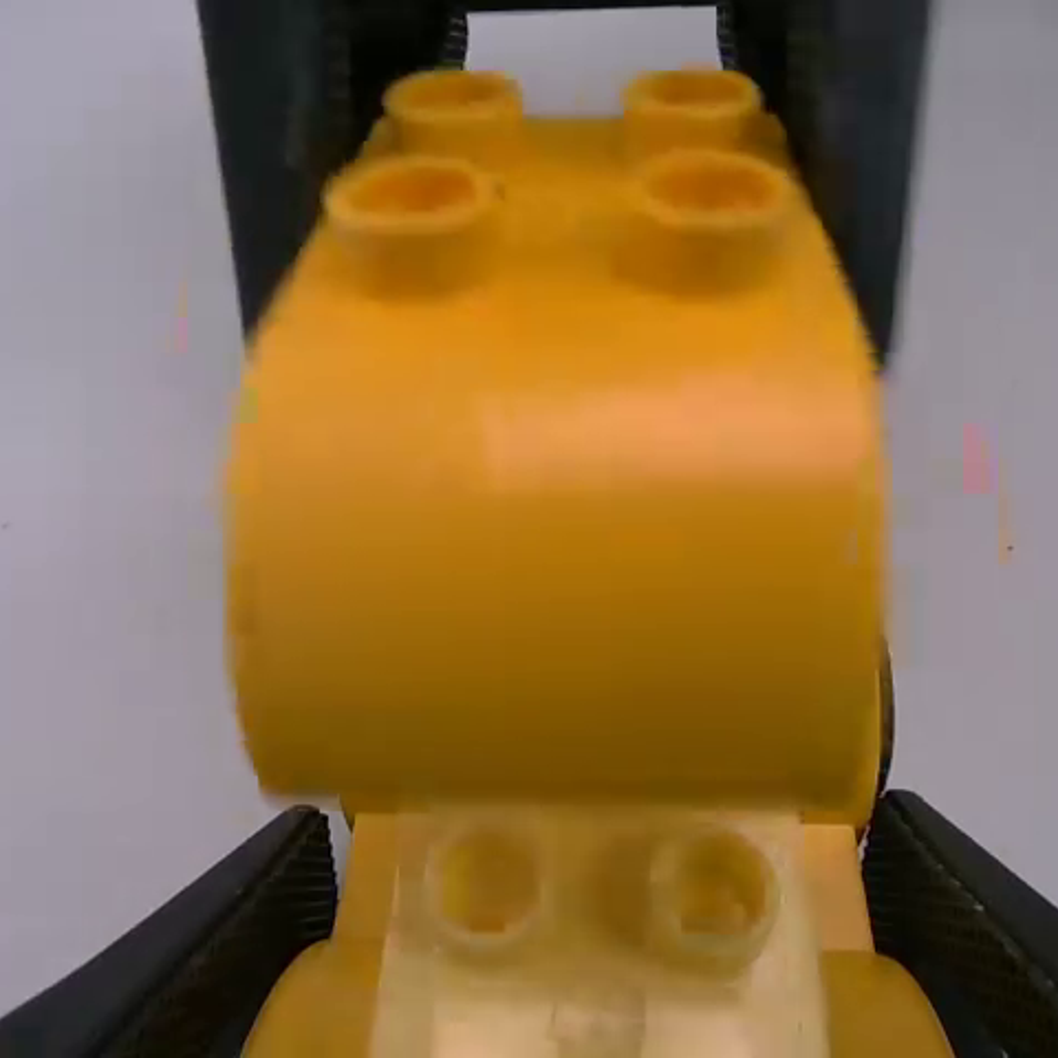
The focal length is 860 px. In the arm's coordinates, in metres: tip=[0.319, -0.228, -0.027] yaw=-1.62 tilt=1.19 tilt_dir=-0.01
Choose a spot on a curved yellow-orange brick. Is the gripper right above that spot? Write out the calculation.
Curved yellow-orange brick: at (558, 532)
Going straight down, the gripper lands at: (598, 849)
Error right in the picture ≈ 0.003 m
Error up in the picture ≈ -0.010 m, after correcting for the viewing angle (in raw pixels, the point is above the landing spot)
Picture right, in the arm's axes = (cos(yaw), sin(yaw)) = (cos(-1.62), sin(-1.62)) = (-0.049, -0.999)
Picture up, in the arm's axes = (-sin(yaw), cos(yaw)) = (0.999, -0.049)
Move = error right × picture right + error up × picture up = 0.003 × (-0.049, -0.999) + (-0.010) × (0.999, -0.049) = (-0.010, -0.003) m
Goal = tip + move = (0.319, -0.228) + (-0.010, -0.003) = (0.309, -0.231) m
Distance to move = √((-0.010)² + (-0.003)²) = 0.010 m
Lined up (within 0.02 m)? 0.010 < 0.02, so yes
